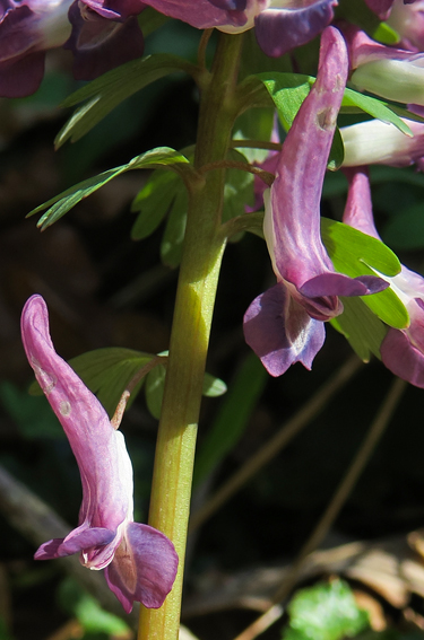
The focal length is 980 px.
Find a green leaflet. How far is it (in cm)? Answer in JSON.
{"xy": [103, 178], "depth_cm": 6.9}
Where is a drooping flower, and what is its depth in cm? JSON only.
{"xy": [299, 230], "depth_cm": 6.9}
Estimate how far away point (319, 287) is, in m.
0.065
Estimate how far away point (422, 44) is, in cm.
8.4
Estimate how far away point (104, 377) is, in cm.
8.6
